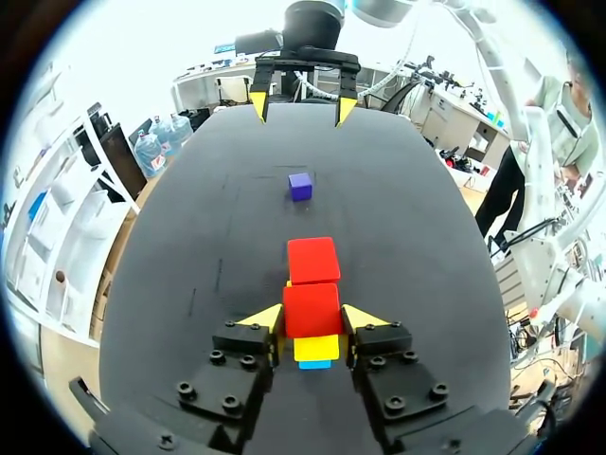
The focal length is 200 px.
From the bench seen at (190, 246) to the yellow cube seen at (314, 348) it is 0.23 m.
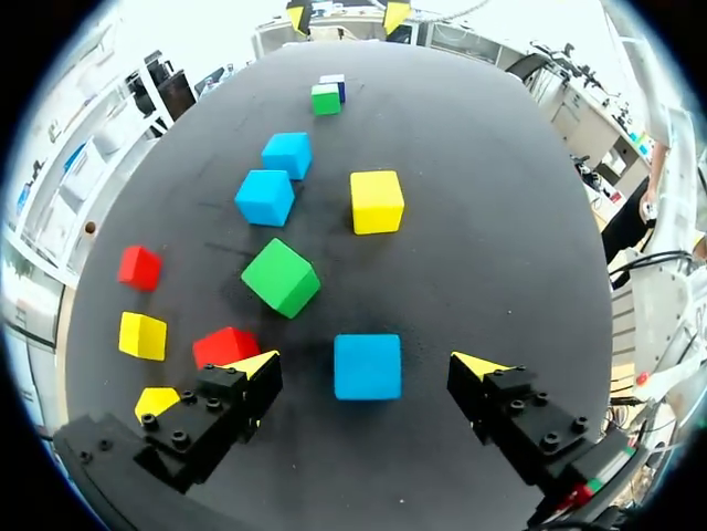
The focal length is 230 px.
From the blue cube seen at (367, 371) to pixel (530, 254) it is 0.16 m.
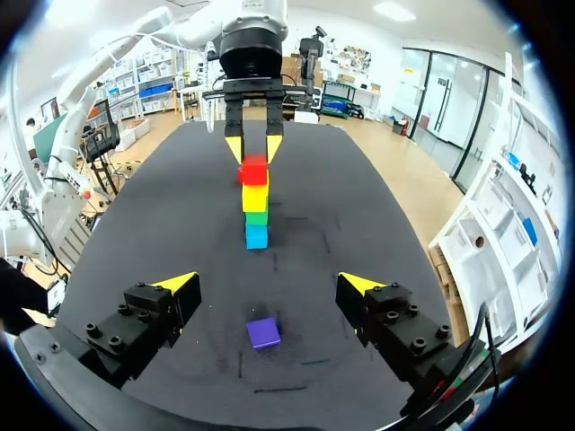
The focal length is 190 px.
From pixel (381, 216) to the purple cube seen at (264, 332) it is 0.32 m.
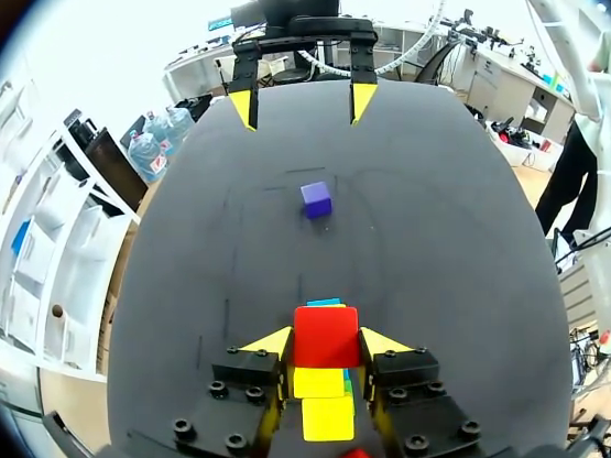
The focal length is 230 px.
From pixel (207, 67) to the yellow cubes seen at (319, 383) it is 3.40 m.
